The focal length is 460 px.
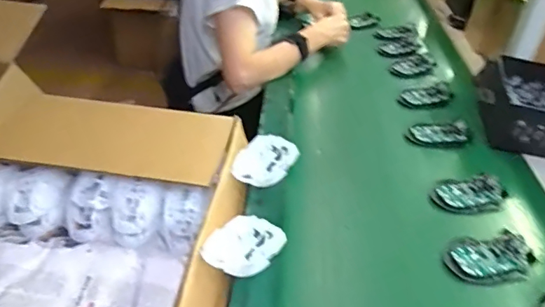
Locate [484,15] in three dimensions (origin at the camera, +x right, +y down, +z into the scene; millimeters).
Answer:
(495, -322, 1094)

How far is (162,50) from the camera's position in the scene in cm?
237.5

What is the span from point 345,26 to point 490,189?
49.7 cm

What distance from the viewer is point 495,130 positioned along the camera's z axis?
0.806 metres

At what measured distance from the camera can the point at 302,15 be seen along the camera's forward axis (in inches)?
48.22

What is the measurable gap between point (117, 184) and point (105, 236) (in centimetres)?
7.4

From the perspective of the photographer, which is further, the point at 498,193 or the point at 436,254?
the point at 498,193

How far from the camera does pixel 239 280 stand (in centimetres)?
52.7

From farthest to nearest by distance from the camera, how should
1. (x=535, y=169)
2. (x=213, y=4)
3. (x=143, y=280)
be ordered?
1. (x=213, y=4)
2. (x=535, y=169)
3. (x=143, y=280)

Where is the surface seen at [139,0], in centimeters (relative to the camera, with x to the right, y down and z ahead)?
(-65.9, -75.9, 228.9)

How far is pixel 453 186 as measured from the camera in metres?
0.687

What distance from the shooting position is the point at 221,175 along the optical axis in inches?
24.85

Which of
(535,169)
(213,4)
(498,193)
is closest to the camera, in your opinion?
(498,193)

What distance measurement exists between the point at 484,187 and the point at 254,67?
46.4 centimetres

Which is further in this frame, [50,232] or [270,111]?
[270,111]

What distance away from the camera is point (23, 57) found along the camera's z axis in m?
2.509

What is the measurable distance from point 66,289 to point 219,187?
22.3cm

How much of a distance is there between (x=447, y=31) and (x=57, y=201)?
42.34 inches

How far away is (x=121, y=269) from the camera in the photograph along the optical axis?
56.8 cm

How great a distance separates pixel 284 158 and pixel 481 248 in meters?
0.290

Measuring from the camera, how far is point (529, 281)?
0.558 meters

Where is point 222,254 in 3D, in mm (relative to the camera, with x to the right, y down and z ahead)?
(-57, 114, 519)

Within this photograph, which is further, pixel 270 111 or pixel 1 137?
pixel 270 111
